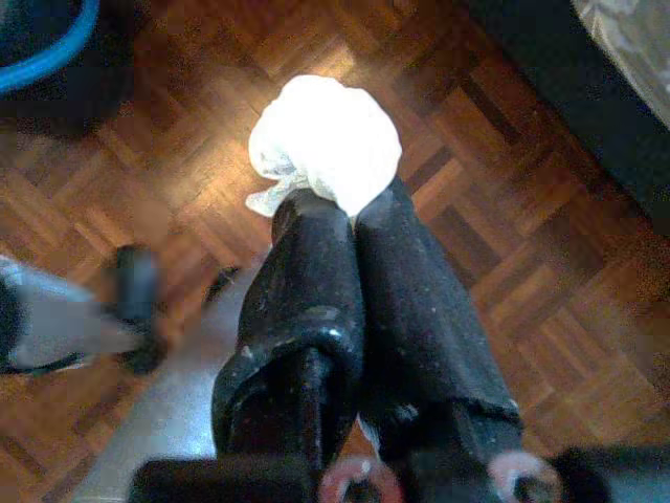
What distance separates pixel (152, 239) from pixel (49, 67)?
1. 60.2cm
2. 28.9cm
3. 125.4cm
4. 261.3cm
2
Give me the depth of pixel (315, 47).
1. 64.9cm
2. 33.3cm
1
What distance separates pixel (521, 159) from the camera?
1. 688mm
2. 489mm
1
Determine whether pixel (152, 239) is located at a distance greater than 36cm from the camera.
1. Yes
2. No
1
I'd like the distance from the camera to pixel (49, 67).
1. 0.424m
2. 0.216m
1
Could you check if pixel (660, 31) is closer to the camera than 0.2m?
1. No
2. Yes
1
